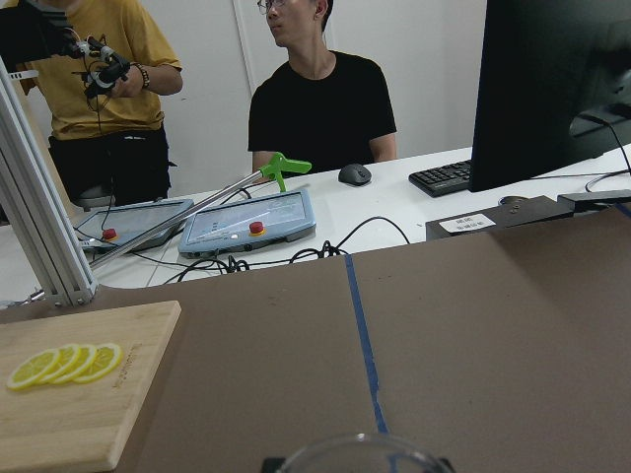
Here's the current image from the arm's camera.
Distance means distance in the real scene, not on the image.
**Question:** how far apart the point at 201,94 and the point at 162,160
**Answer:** approx 0.94 metres

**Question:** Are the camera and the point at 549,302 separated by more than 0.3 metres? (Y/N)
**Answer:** Y.

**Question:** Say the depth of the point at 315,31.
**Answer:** The depth is 1.36 metres.

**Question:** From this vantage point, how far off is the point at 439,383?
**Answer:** Estimated at 0.43 metres.

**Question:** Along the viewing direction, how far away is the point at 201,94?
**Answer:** Its depth is about 2.38 metres.

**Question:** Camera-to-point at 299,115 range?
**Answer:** About 1.45 metres from the camera.

